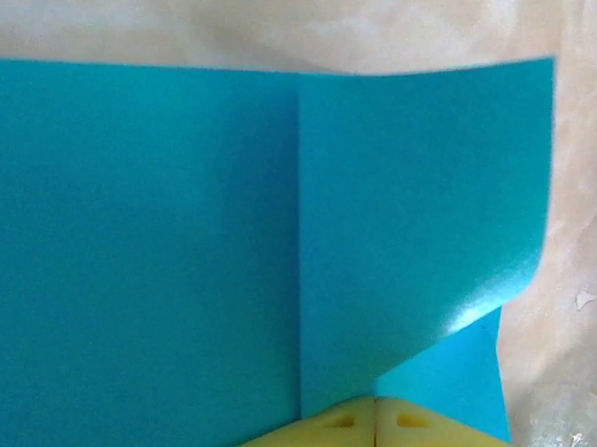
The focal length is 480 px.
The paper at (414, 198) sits 4.5 centimetres from the gripper's fingertips.
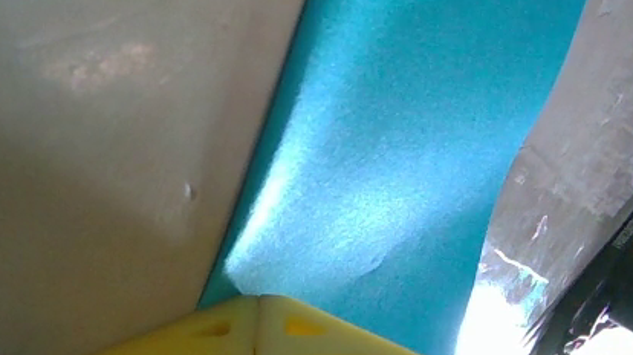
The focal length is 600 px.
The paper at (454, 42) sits 5.6 centimetres from the gripper's fingertips.
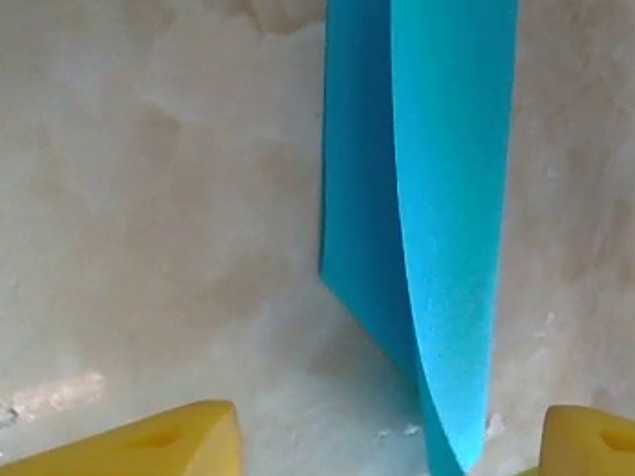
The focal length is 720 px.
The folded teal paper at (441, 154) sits 16.4 centimetres from the gripper's fingertips.
